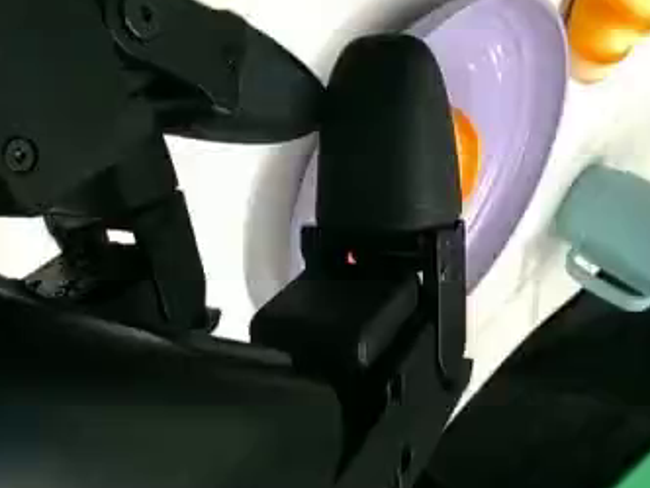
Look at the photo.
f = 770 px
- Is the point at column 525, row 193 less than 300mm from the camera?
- no
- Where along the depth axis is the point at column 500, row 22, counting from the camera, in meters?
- 0.344m
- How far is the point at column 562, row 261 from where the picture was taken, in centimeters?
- 61.7cm
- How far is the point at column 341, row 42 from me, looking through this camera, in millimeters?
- 291mm
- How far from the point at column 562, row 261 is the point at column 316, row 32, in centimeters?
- 40.3cm
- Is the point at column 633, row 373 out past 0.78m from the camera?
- yes
